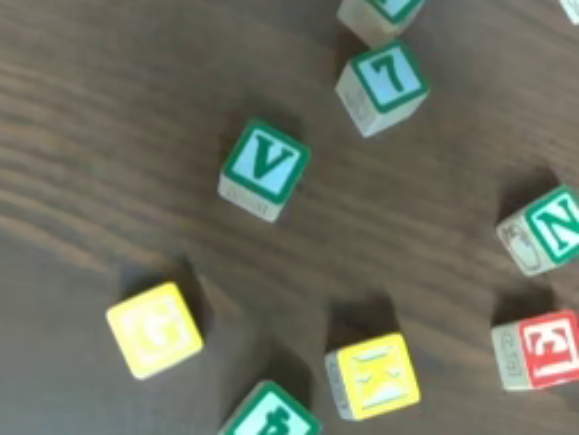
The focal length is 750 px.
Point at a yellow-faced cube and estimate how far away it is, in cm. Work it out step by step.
Position in the image: (369, 369)
Edges: (331, 389), (411, 367)
Apparent size = √((411 - 331)² + (389 - 367)²) = 83 px
Physical size ≈ 3.5 cm
Depth = focal length × physical size / apparent size = 750 × 3.5 / 83 = 31.6 cm
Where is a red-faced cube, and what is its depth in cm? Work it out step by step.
Position in the image: (538, 344)
Edges: (532, 320), (547, 384)
Apparent size = √((547 - 532)² + (384 - 320)²) = 66 px
Physical size ≈ 2.9 cm
Depth = focal length × physical size / apparent size = 750 × 2.9 / 66 = 33.0 cm
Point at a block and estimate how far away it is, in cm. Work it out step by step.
Position in the image: (152, 323)
Edges: (119, 346), (190, 315)
Apparent size = √((190 - 119)² + (346 - 315)²) = 77 px
Physical size ≈ 3.0 cm
Depth = focal length × physical size / apparent size = 750 × 3.0 / 77 = 29.2 cm
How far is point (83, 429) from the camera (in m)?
0.315
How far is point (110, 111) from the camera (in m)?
0.345
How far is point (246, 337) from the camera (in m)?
0.336
